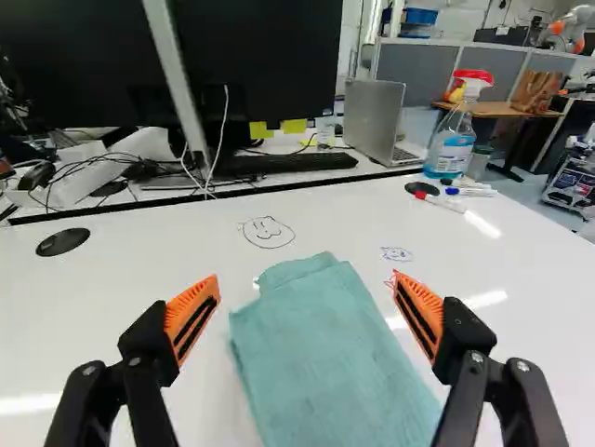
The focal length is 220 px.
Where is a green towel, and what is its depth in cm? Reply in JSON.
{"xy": [325, 354], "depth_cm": 25.3}
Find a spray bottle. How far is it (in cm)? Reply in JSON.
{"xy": [453, 130], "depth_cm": 60.0}
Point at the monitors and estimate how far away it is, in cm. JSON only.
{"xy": [261, 65], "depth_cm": 48.9}
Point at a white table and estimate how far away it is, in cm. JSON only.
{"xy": [122, 298], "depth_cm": 31.3}
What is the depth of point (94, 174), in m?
0.517
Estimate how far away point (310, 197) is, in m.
0.571
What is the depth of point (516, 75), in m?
2.569
